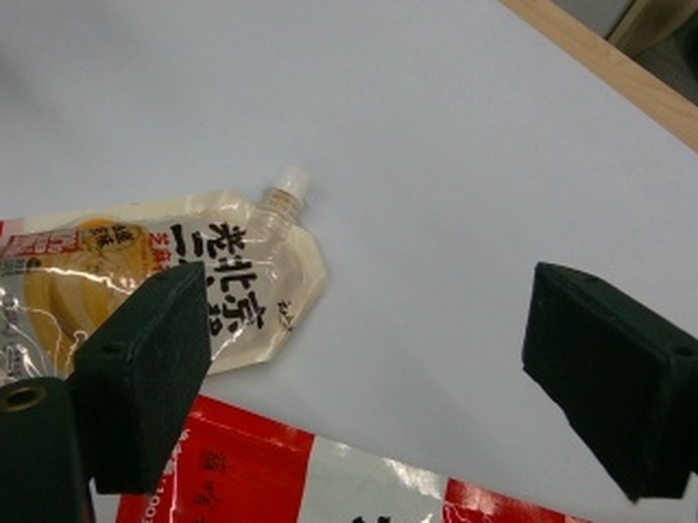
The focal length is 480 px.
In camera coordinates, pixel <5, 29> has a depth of 27.8 centimetres.
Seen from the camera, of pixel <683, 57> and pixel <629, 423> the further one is pixel <683, 57>.
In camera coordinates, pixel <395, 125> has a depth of 29.6 centimetres.
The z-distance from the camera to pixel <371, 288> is 23.4 centimetres.
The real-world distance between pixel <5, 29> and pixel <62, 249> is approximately 18.5 centimetres.
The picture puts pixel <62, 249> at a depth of 19.2 centimetres.
